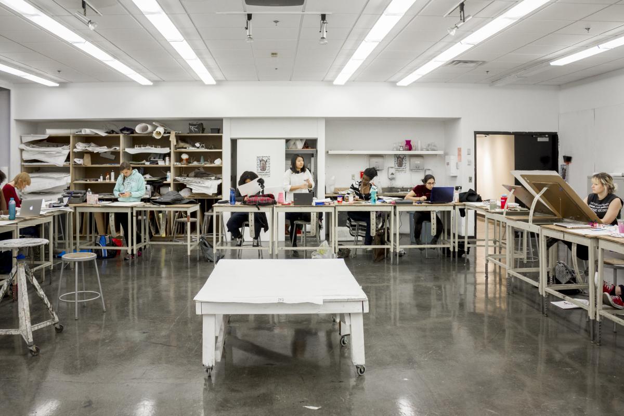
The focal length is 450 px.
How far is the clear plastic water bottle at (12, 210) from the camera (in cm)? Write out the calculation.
Edges: (12, 198), (12, 219)
Real size ≈ 23.6 cm
Apparent size = 219 - 198 = 21 px
Depth = focal length · real size / apparent size = 450 · 23.6 / 21 = 505.7 cm
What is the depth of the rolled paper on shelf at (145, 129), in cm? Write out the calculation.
Edges: (134, 128), (155, 128)
Real size ≈ 39.6 cm
Apparent size = 155 - 134 = 21 px
Depth = focal length · real size / apparent size = 450 · 39.6 / 21 = 848.6 cm
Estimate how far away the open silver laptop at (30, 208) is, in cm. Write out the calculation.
Edges: (20, 208), (41, 208)
Real size ≈ 24.6 cm
Apparent size = 41 - 20 = 21 px
Depth = focal length · real size / apparent size = 450 · 24.6 / 21 = 527.1 cm
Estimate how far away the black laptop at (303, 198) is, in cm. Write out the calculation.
Edges: (293, 198), (313, 198)
Real size ≈ 28.6 cm
Apparent size = 313 - 293 = 20 px
Depth = focal length · real size / apparent size = 450 · 28.6 / 20 = 643.5 cm
